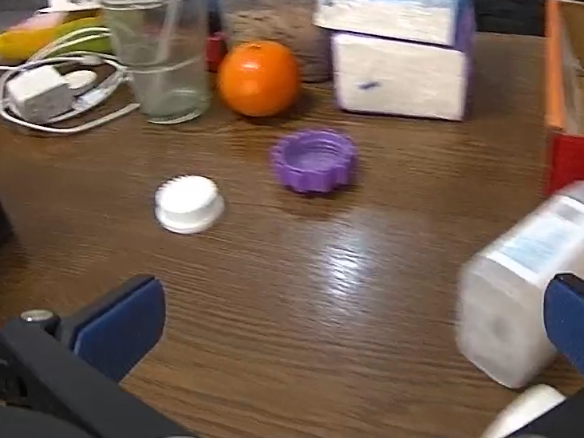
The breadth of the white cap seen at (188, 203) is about 4.4 cm.
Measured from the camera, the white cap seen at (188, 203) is 36.5 cm away.
